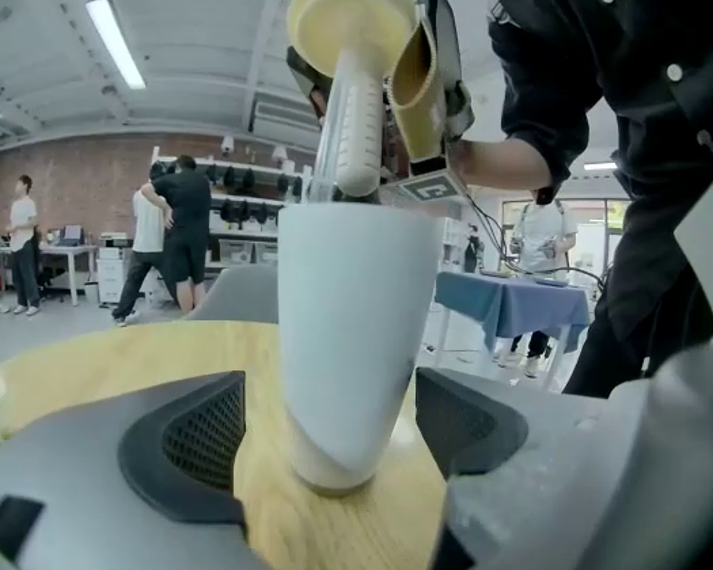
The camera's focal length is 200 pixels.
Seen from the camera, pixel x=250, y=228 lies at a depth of 2.34 meters.
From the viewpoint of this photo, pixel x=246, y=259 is 2.38 meters away.
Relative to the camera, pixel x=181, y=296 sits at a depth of 1.52 meters.
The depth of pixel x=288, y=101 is 1.98 meters.
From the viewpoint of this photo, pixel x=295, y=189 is 2.53 meters away.
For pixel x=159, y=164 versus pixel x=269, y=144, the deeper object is pixel x=269, y=144.
